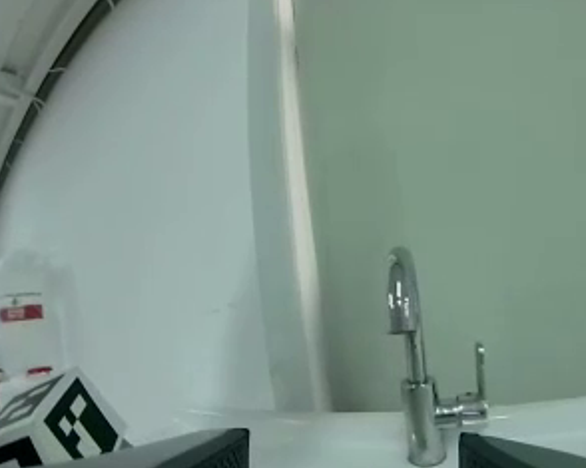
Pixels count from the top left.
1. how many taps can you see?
there's just one tap.
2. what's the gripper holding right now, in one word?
nothing
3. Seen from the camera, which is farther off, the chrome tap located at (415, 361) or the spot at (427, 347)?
The spot at (427, 347)
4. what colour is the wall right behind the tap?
pale green
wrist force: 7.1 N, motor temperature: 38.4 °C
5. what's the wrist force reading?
7.1 N
